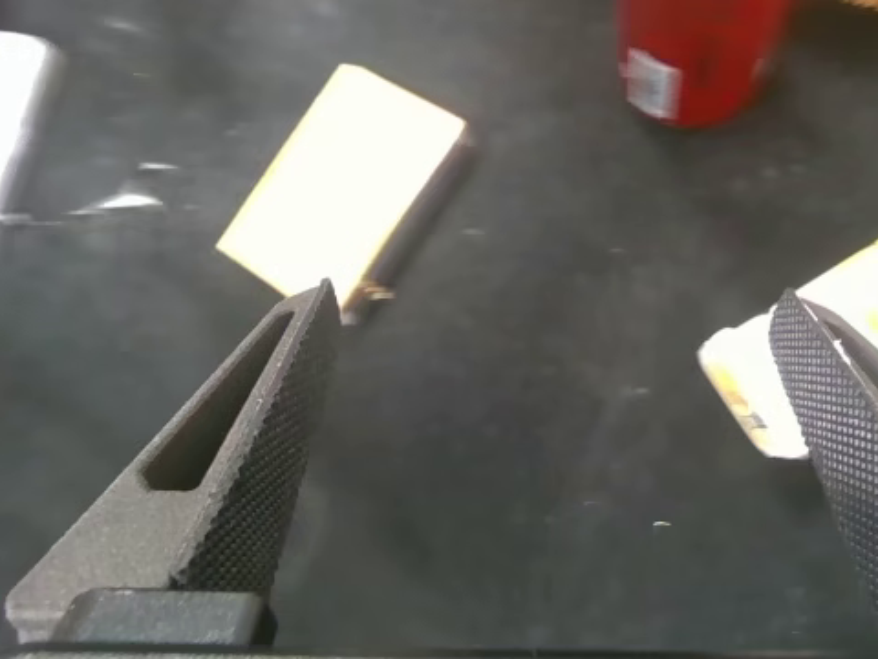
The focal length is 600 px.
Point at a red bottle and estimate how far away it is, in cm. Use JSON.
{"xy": [699, 44], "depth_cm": 19.0}
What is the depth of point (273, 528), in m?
0.091
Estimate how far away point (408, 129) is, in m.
0.244
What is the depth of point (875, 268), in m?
0.180
